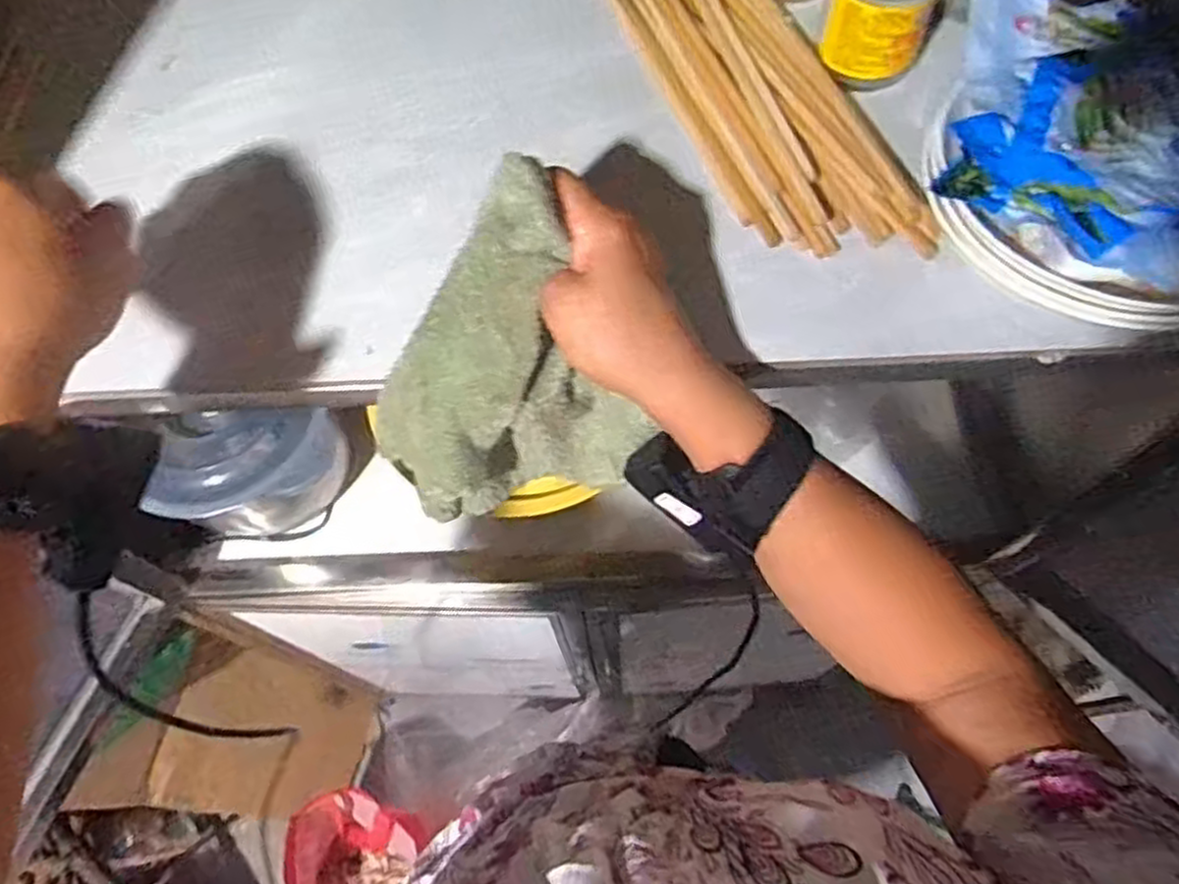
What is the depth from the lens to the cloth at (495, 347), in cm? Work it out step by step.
Edges: (492, 177), (621, 480)
Physical span across the line of sight: about 17.3 cm
Span in pixels = sqrt((621 - 492)^2 + (480 - 177)^2) = 329 px
Focal length: about 760 px
Distance = focal length * physical span / span in pixels = 760 * 17.3 / 329 = 40.0 cm
